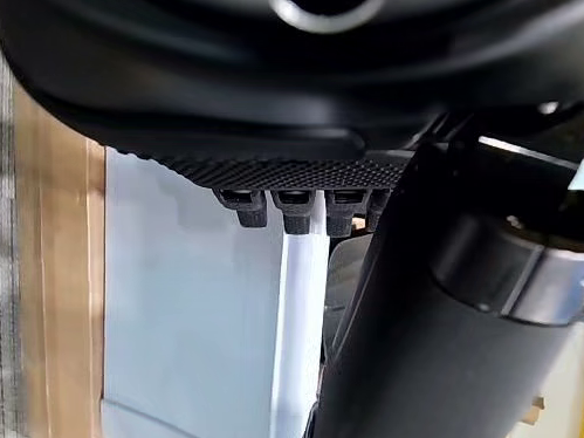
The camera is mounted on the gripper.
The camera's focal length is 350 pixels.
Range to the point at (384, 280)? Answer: 6.6 cm.
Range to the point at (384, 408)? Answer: 7.0 cm.
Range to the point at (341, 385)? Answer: 7.8 cm.
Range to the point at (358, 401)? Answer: 7.4 cm.
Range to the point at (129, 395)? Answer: 43.3 cm.
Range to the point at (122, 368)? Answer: 44.5 cm.
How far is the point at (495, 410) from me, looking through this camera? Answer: 6.3 cm.
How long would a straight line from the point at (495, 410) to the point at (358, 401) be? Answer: 2.8 cm.
